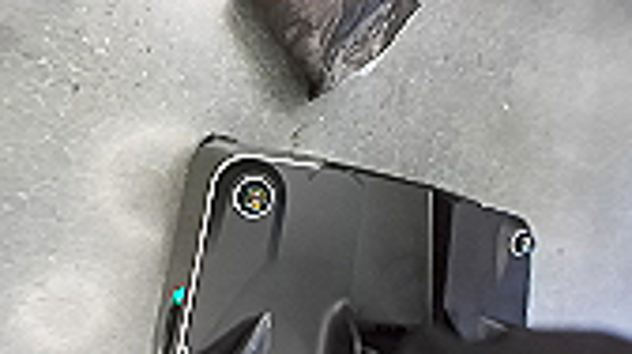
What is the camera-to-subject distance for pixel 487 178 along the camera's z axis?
3.460 feet

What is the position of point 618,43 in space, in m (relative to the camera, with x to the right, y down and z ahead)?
(1.131, -0.500, 1.271)

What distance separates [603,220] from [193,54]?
1.581 m

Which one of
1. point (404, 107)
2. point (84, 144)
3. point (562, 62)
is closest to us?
point (84, 144)

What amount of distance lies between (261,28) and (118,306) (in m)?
0.641

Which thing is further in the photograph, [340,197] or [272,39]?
[272,39]

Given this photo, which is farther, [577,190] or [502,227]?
[577,190]

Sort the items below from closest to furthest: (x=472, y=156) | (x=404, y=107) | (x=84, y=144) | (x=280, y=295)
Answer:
(x=280, y=295), (x=84, y=144), (x=404, y=107), (x=472, y=156)

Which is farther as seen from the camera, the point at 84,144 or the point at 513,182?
the point at 513,182

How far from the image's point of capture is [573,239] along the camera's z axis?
1.267 m

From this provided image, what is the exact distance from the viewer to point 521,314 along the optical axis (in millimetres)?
679

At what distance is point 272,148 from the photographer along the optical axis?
74.7 cm

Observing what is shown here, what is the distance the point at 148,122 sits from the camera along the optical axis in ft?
2.153

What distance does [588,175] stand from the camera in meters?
1.272

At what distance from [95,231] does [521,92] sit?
1.217 m

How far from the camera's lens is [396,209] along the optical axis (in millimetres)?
615

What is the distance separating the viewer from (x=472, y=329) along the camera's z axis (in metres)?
0.606

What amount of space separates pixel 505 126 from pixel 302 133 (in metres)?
0.693

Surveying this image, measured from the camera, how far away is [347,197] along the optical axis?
1.715 feet

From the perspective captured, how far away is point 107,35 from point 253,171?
1.359ft

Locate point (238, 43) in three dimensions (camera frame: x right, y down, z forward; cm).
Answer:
(-15.8, -27.5, 70.0)

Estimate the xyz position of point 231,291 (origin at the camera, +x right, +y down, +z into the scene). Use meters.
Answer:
(-0.110, 0.150, 0.445)

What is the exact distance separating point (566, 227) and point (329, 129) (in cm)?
102.8
